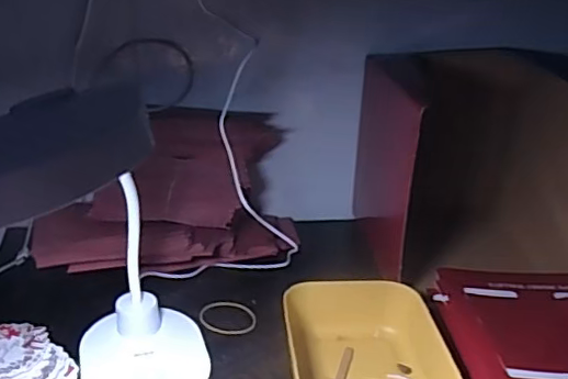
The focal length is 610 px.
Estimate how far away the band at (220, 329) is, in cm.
68.2
